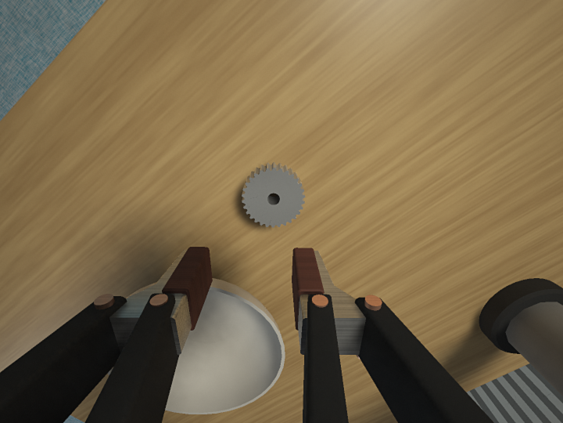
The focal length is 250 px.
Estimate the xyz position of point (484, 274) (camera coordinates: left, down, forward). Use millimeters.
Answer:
(-209, 65, 261)

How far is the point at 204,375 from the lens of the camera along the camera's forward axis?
0.276m

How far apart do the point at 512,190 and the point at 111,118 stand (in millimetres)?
341

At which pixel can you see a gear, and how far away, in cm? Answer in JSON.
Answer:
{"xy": [273, 204], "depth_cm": 20.1}

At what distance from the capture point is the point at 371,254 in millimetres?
247

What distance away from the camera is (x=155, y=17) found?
16.8 cm

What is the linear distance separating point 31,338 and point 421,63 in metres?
0.450

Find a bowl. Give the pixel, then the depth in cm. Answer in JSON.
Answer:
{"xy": [227, 354], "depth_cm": 28.0}

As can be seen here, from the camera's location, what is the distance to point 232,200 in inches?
8.65

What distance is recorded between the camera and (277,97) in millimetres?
190

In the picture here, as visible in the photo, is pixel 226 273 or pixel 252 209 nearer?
pixel 252 209

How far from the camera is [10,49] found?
2.459 feet

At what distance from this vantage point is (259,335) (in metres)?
0.264

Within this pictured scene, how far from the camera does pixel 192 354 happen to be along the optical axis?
27.9cm

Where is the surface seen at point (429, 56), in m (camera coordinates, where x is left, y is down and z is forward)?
(-0.107, -0.112, 0.183)

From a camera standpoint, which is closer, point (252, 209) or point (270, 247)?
point (252, 209)

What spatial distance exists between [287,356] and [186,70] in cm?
30.2

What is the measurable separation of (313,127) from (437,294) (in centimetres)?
22.0

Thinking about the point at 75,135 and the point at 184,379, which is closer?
the point at 75,135
